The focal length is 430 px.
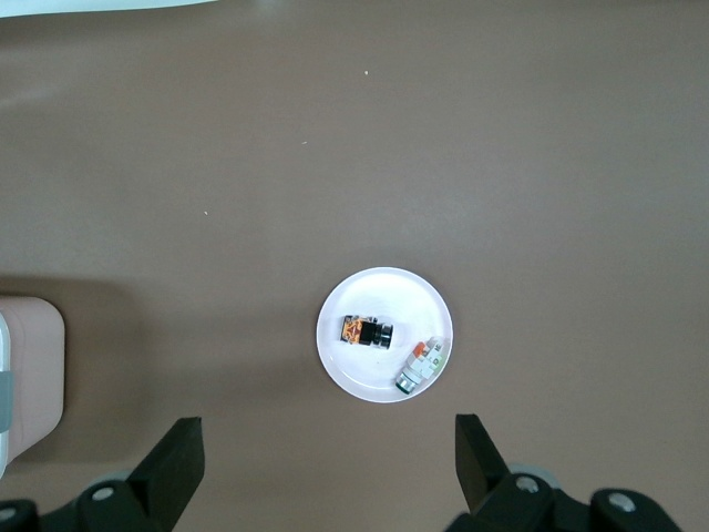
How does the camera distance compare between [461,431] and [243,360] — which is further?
[243,360]

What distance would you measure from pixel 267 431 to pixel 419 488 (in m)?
0.228

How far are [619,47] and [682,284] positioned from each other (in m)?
0.342

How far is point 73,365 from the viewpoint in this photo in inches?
23.49

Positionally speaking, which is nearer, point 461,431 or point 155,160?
point 461,431

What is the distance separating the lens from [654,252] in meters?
0.595

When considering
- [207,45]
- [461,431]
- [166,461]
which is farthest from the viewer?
[207,45]

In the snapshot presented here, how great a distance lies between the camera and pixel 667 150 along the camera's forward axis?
1.943ft

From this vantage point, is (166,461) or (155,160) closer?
(166,461)

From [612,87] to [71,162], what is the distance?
2.491 ft

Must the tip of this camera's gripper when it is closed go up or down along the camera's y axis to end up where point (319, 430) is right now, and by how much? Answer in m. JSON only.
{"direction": "down", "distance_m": 0.169}

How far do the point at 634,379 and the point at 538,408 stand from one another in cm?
14.1

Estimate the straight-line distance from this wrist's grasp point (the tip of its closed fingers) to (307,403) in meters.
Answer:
0.459

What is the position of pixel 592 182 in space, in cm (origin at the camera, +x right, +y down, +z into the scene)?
(32.8, -11.9, 59.3)

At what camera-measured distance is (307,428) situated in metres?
0.600

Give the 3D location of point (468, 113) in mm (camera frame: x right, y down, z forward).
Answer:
(154, -213, 591)

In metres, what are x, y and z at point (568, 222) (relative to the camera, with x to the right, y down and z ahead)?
(0.295, -0.063, 0.594)

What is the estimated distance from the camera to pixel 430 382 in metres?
0.576

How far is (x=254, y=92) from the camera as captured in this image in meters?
0.590

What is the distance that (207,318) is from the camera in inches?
23.48

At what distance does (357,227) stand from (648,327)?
17.04 inches

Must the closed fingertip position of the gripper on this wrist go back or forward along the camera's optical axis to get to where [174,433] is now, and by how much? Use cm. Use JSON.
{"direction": "back", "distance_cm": 2.8}

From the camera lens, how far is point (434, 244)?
595 millimetres

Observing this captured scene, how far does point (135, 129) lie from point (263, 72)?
0.635ft

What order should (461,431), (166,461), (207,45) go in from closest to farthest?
(166,461), (461,431), (207,45)

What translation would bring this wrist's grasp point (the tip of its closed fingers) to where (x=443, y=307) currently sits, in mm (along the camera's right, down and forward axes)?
(128, -6, 418)

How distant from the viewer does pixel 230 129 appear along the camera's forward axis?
0.591m
